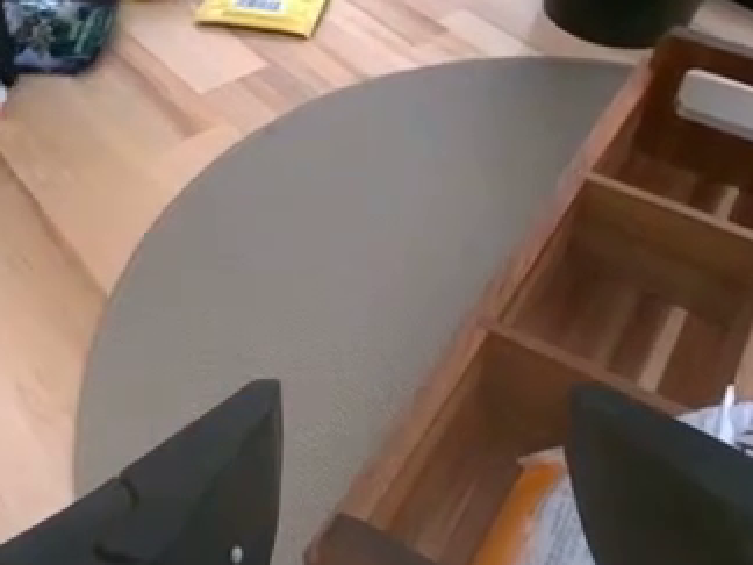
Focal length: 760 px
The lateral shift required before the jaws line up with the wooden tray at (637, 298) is 4 inches right.
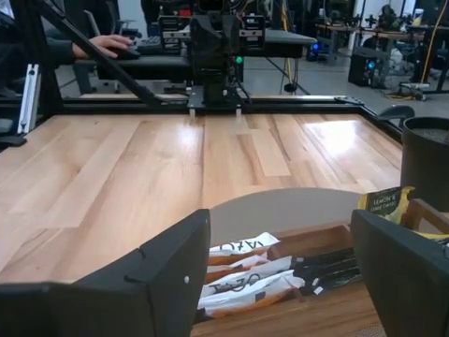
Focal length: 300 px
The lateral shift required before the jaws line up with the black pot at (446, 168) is 9 inches right.
